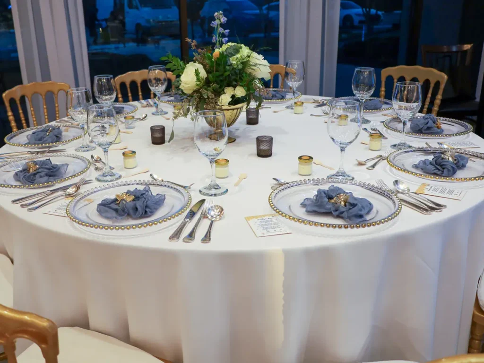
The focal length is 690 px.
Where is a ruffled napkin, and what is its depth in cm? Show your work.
Location: (335, 207)
Opposite edges: (305, 199), (371, 209)
Size in the image = √((371 − 305)² + (209 − 199)²) = 67 px
True size ≈ 16.0 cm
Depth = focal length × true size / size in the image = 690 × 16.0 / 67 = 164.8 cm
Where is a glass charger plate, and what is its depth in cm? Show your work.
Location: (309, 188)
Opposite edges: (269, 199), (401, 207)
Size in the image = √((401 − 269)² + (207 − 199)²) = 132 px
True size ≈ 32.5 cm
Depth = focal length × true size / size in the image = 690 × 32.5 / 132 = 169.9 cm
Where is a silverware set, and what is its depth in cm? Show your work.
Location: (203, 213)
Opposite edges: (170, 241), (219, 205)
Size in the image = √((219 − 170)² + (241 − 205)²) = 61 px
True size ≈ 14.7 cm
Depth = focal length × true size / size in the image = 690 × 14.7 / 61 = 166.3 cm
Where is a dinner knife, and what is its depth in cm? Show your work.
Location: (46, 193)
Opposite edges: (12, 202), (92, 180)
Size in the image = √((92 − 12)² + (202 − 180)²) = 83 px
True size ≈ 21.7 cm
Depth = focal length × true size / size in the image = 690 × 21.7 / 83 = 180.4 cm
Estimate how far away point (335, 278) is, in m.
1.582
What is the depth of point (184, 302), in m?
1.581
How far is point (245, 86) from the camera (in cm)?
217.4
